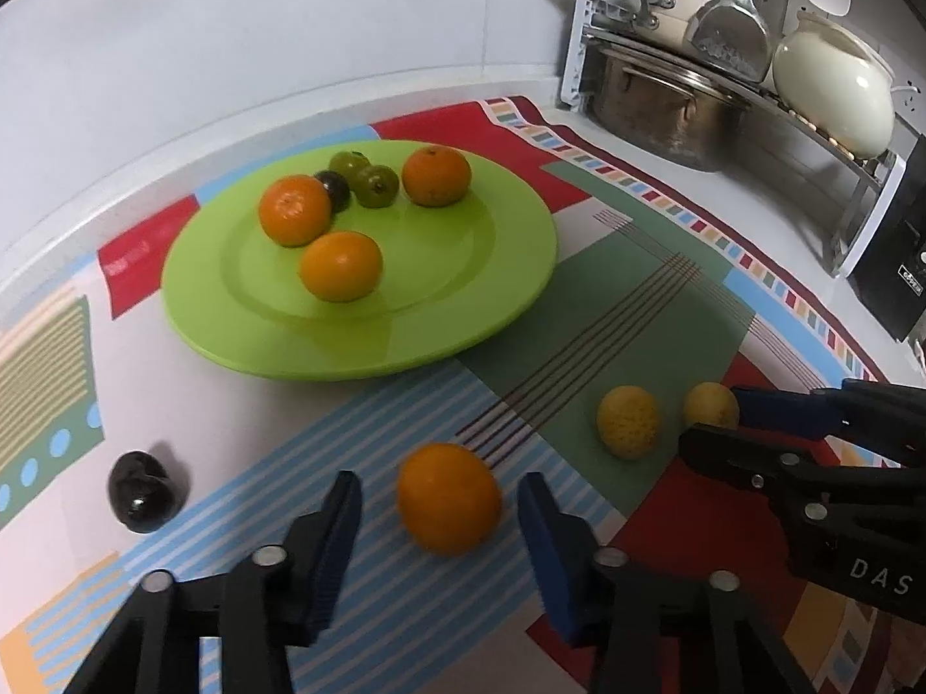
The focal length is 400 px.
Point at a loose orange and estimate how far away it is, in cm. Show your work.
Location: (449, 496)
Edges: (415, 449), (478, 545)
Size in pixels = √((478 - 415)² + (545 - 449)²) = 115 px
True size ≈ 3.4 cm
Depth = focal length × true size / size in pixels = 400 × 3.4 / 115 = 11.8 cm
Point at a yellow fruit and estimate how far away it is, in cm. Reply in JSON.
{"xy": [711, 403], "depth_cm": 13.1}
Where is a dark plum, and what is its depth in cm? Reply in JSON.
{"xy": [141, 490], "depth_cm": 10.5}
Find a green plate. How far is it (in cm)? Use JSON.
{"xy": [458, 322], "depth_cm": 15.8}
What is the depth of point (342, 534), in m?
0.092
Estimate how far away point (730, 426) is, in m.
0.127
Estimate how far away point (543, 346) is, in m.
0.174
